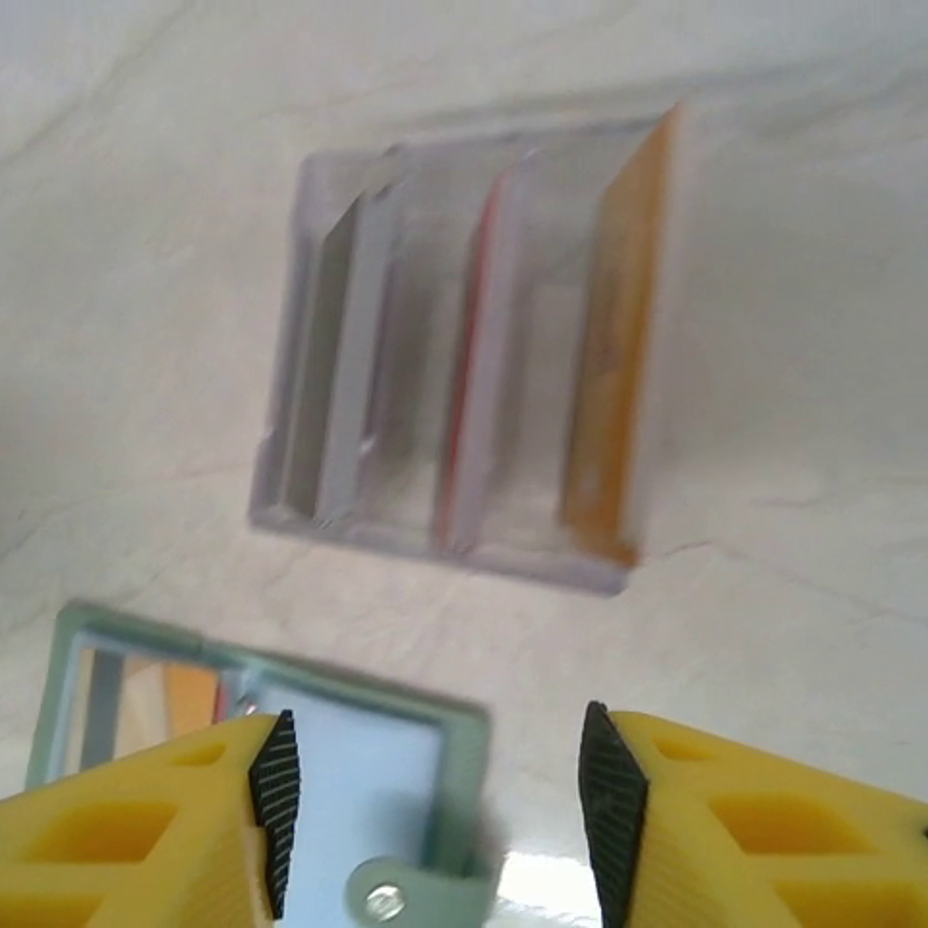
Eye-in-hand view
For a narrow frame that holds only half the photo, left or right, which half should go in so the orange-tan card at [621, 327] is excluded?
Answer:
left
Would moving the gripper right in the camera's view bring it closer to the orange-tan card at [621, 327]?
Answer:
yes
